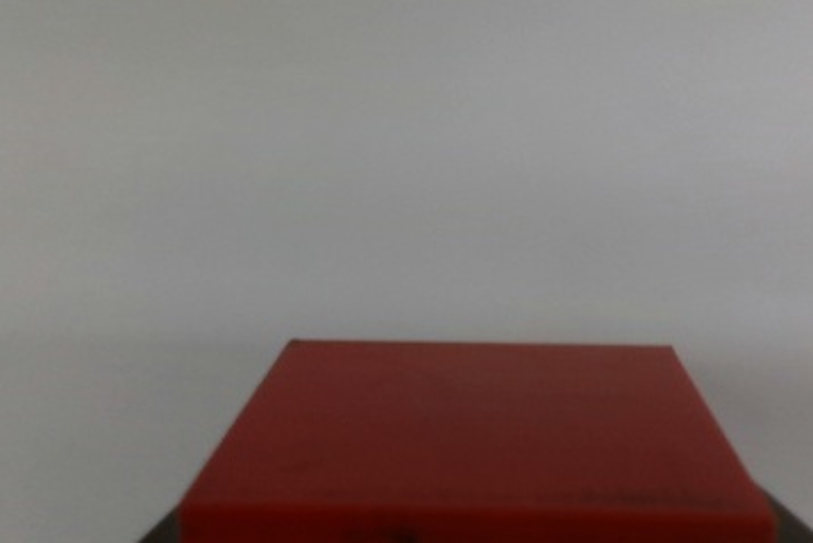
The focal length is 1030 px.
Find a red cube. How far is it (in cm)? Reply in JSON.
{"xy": [478, 519], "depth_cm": 9.2}
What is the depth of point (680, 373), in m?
0.139
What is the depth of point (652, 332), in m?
0.194
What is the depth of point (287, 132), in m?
0.194
